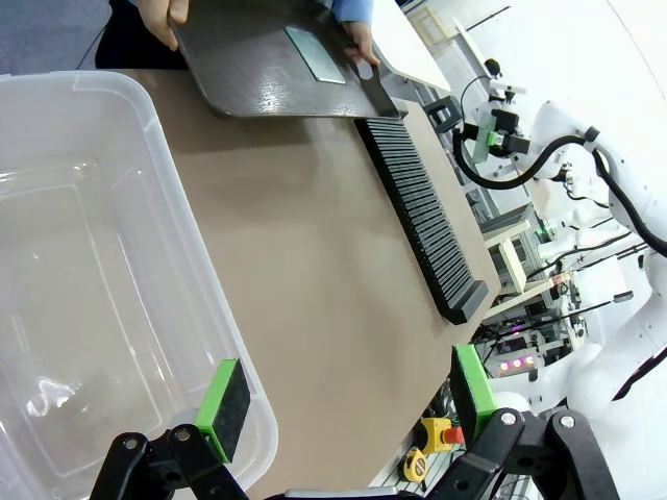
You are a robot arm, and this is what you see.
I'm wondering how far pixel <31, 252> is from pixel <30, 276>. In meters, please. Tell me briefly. About 0.021 m.
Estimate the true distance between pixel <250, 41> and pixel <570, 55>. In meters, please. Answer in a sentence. My estimate is 3.536 m.
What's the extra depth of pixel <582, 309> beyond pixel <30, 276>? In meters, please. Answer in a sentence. It's 1.985 m farther away.
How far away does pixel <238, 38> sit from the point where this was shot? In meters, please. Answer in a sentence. Its depth is about 0.430 m.
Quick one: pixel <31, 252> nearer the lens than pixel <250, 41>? Yes
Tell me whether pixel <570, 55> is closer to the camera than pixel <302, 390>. No
